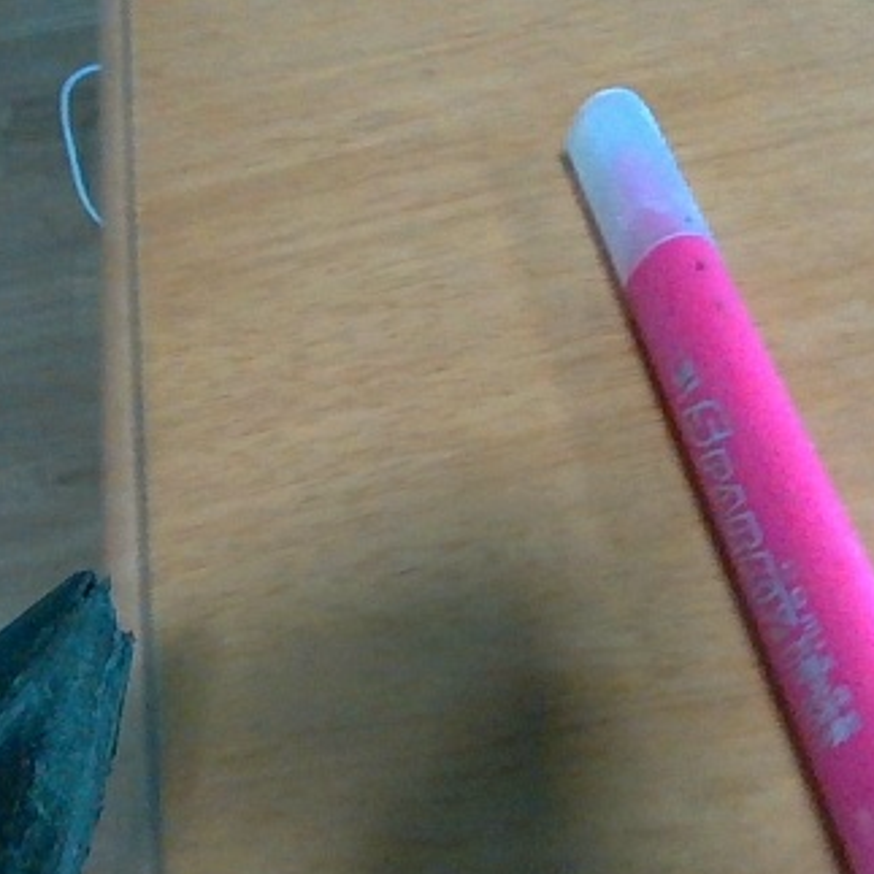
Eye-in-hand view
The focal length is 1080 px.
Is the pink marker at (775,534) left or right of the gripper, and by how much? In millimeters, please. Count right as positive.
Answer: 32
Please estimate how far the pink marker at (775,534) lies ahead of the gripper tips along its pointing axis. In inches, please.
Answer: 1.2
